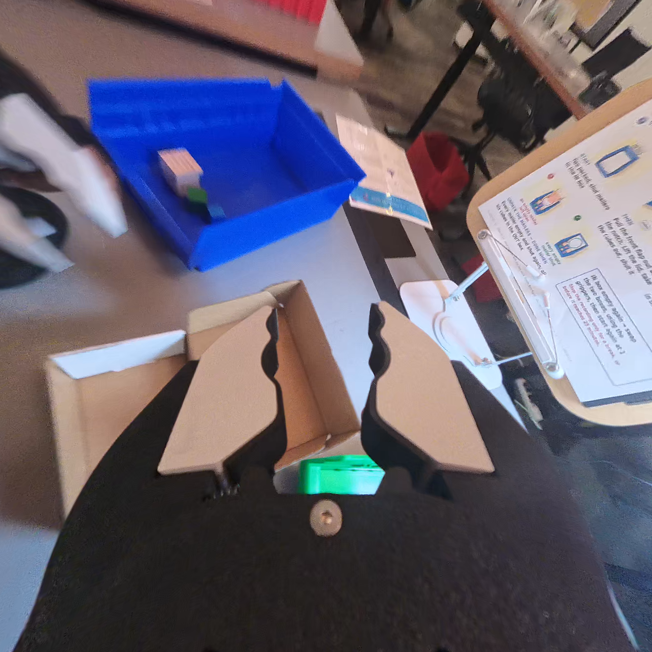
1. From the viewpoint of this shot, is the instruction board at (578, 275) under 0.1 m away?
no
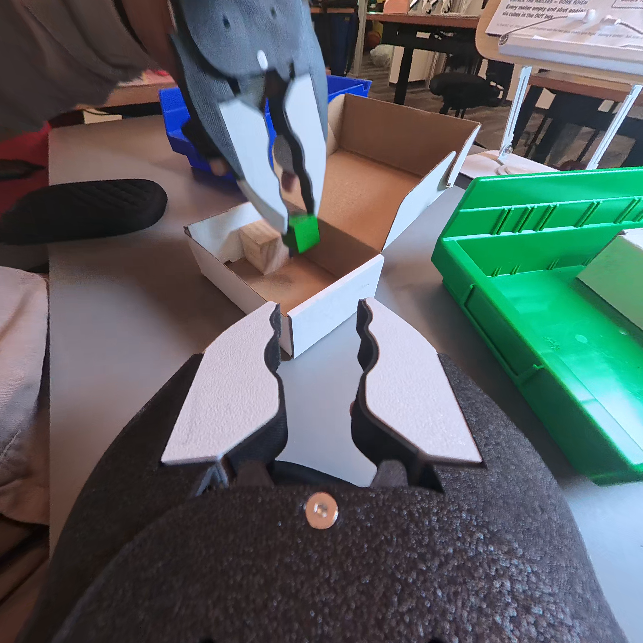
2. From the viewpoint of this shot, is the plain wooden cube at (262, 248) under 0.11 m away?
no
